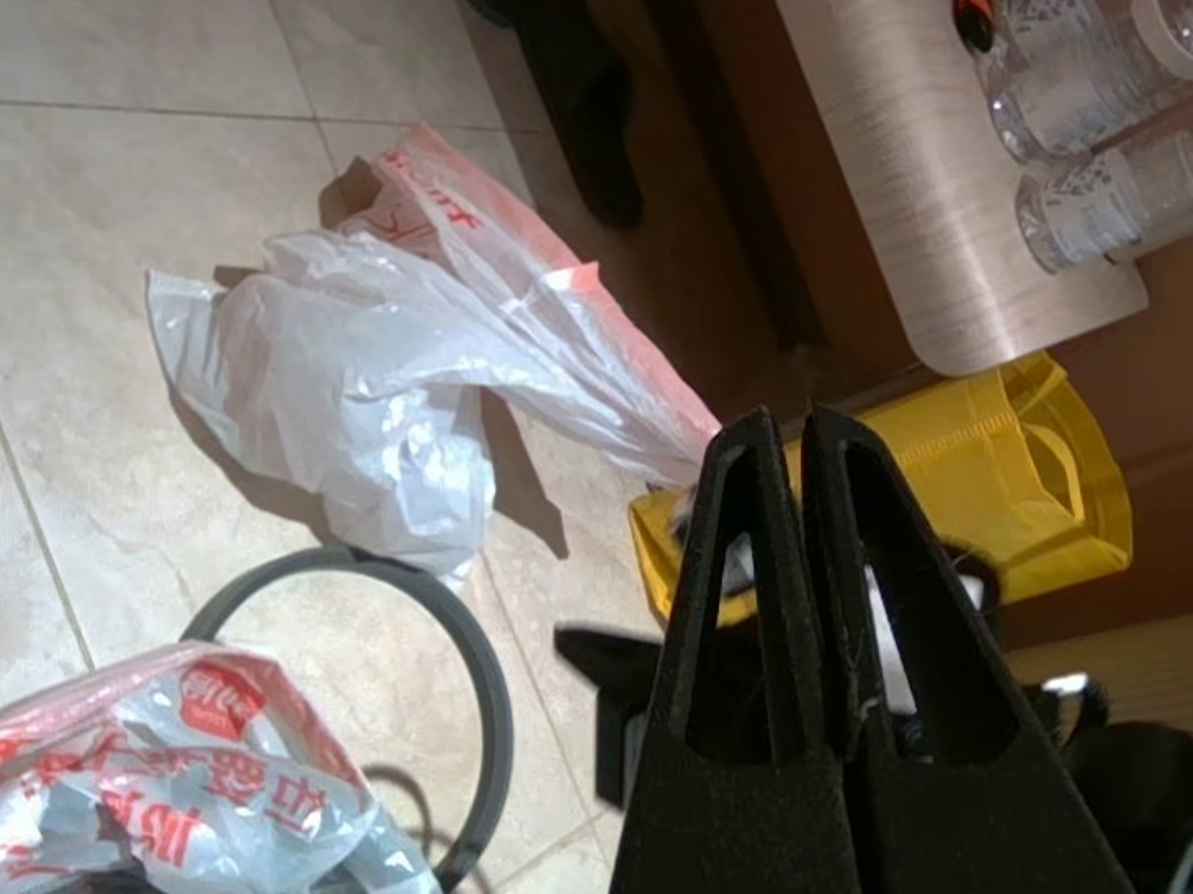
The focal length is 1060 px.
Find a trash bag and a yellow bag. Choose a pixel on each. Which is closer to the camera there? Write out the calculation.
Trash bag: pixel (424, 304), depth: about 66.3 cm
Yellow bag: pixel (997, 443), depth: about 76.9 cm
Comparison: 66.3 < 76.9
Closer: trash bag
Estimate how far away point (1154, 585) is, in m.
1.084
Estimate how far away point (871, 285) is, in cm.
120.3
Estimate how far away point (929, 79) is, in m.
0.759
